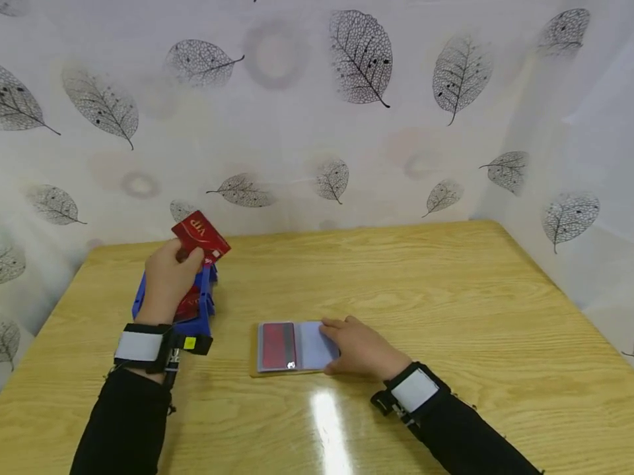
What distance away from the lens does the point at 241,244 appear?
729mm

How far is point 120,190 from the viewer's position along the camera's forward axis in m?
0.61

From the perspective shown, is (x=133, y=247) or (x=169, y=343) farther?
(x=133, y=247)

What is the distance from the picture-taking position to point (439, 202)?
0.74 metres

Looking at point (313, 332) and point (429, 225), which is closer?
point (313, 332)

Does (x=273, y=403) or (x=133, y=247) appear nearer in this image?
(x=273, y=403)

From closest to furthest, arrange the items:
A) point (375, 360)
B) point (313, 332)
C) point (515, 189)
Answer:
1. point (375, 360)
2. point (313, 332)
3. point (515, 189)

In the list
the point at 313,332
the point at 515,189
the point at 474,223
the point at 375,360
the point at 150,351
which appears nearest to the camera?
the point at 150,351

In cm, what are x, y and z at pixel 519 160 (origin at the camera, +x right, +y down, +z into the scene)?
(41.7, -17.6, 68.0)

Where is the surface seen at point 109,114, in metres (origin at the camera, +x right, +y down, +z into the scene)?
(-0.344, -0.226, 0.492)

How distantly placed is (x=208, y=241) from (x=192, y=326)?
0.581ft

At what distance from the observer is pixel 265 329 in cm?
54.4

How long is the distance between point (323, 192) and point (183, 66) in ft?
1.17

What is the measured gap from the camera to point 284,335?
21.20 inches

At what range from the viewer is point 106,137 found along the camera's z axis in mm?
526

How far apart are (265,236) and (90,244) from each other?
15.98 inches

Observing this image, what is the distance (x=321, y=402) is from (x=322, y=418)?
0.076 ft

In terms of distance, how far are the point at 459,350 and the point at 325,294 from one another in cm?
24.7

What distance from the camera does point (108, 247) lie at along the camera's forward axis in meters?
0.69

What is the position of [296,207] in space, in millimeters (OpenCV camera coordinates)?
(-48, -76, 705)

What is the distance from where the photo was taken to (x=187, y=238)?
0.44m

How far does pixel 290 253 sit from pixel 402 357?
35.7cm

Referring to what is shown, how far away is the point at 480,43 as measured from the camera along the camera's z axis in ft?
1.64
